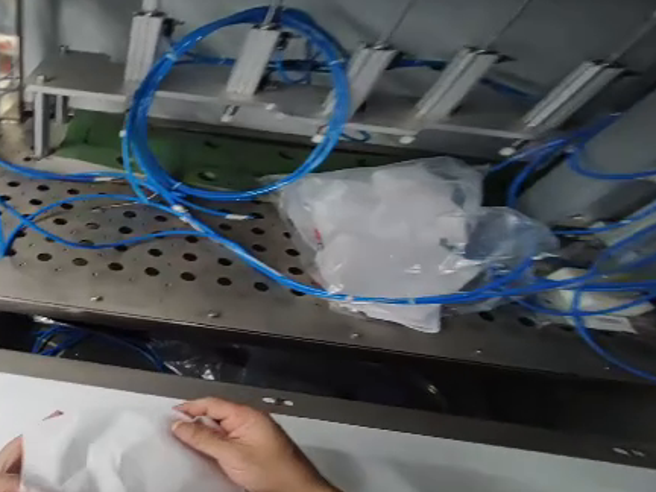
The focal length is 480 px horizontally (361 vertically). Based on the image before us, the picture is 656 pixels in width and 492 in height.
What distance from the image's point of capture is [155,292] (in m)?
0.60

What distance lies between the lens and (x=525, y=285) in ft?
2.52

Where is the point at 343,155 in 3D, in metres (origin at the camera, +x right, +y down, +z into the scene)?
(0.015, -0.199, 0.941)

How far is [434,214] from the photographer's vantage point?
32.07 inches

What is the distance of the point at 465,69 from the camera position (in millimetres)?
837

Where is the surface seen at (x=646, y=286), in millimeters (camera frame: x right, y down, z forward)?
(351, 78, 828)

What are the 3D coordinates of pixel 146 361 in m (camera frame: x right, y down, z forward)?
(-0.322, 0.298, 0.889)

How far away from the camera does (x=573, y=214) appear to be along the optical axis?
2.888ft

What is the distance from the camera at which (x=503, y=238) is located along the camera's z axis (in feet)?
2.62

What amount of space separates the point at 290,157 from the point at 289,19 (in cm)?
32.9

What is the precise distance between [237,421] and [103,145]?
2.155 feet

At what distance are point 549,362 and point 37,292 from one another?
2.165ft

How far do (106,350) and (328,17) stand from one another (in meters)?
0.84

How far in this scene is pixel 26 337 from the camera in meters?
0.85

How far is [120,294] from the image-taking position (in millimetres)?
577

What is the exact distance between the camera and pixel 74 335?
2.781 feet
